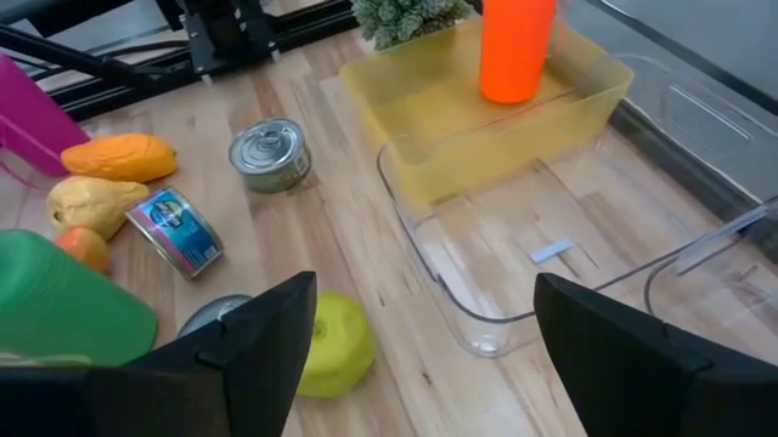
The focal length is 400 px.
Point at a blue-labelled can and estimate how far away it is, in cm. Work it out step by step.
Position in the image: (174, 226)
Edge pixels: (147, 198), (208, 264)
Span in the image = √((208 - 147)² + (264 - 198)²) = 90 px
True span ≈ 7.7 cm
Distance from the camera = focal length × true span / span in the image = 400 × 7.7 / 90 = 34.2 cm
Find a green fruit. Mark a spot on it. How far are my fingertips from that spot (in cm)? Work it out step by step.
Where the fingertips would meet: pixel (428, 288), depth ≈ 10.9 cm
Green fruit: pixel (342, 356), depth ≈ 26.6 cm
Forward = object depth - fingertip depth = 26.6 - 10.9 = 15.7 cm
Right of the fingertips ≈ -4.2 cm
Down from the fingertips ≈ 7.2 cm
Total distance = √(forward² + right² + down²) = √(15.7² + (-4.2)² + 7.2²) = 17.8 cm
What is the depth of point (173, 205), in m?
0.341
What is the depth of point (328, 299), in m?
0.288
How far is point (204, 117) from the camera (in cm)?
53.9
